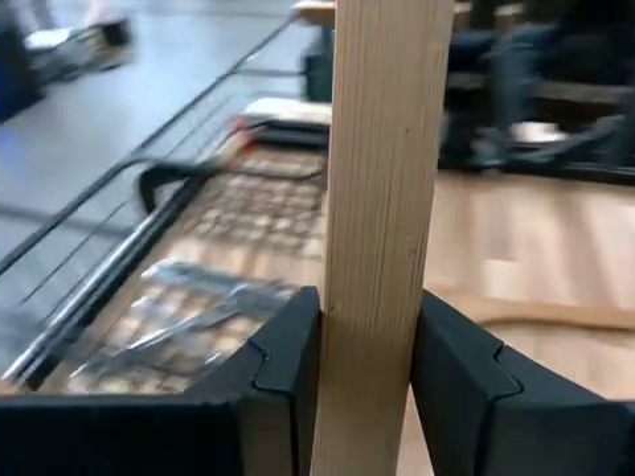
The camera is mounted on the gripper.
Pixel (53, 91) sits 323.9 centimetres from the camera.
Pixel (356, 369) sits 8.9 centimetres from the camera.
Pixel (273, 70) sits 317.8 centimetres from the camera.
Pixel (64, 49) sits 335.6 centimetres from the camera.
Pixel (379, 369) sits 8.9 centimetres from the camera.
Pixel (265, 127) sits 76.7 centimetres from the camera.
